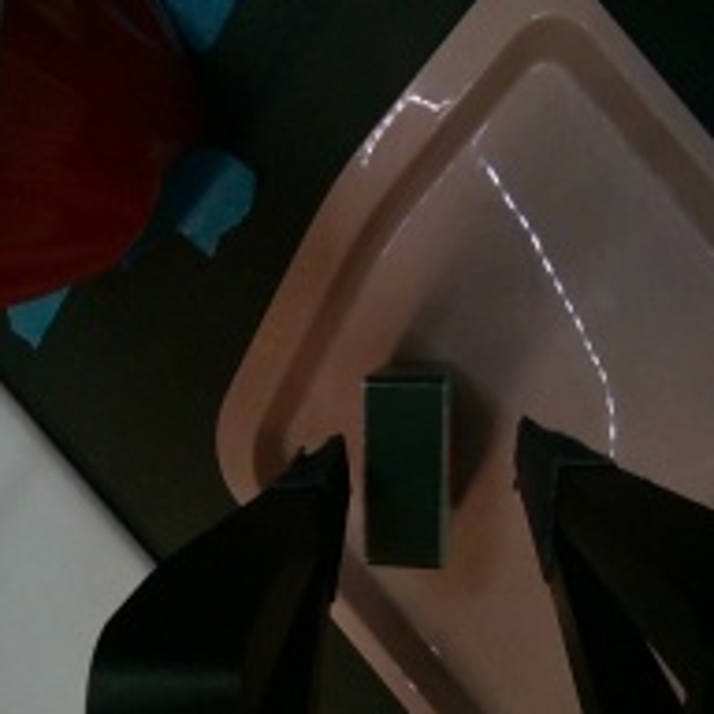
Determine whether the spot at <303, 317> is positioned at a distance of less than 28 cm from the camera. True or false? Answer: True.
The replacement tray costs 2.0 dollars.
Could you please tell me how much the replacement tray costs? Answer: 2.0 dollars
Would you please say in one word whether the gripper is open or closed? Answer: Open
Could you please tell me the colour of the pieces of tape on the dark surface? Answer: Blue
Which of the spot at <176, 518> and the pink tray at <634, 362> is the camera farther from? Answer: The spot at <176, 518>.
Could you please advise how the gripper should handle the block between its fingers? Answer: Please close the fingers gently and evenly on its two long sides before lifting it straight up.
